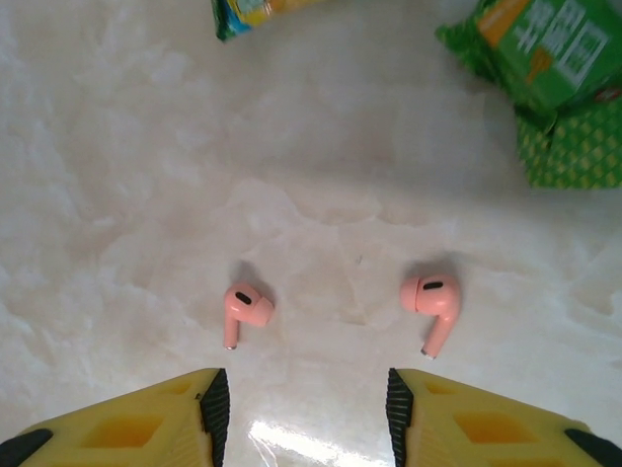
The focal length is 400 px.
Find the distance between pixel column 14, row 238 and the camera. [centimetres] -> about 22.7 cm
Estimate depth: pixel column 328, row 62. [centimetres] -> about 16.6 cm
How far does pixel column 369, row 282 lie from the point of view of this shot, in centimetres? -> about 16.4 cm
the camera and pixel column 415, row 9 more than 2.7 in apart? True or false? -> true
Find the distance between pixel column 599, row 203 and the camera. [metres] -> about 0.138 m
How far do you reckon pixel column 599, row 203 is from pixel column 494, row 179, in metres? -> about 0.035 m
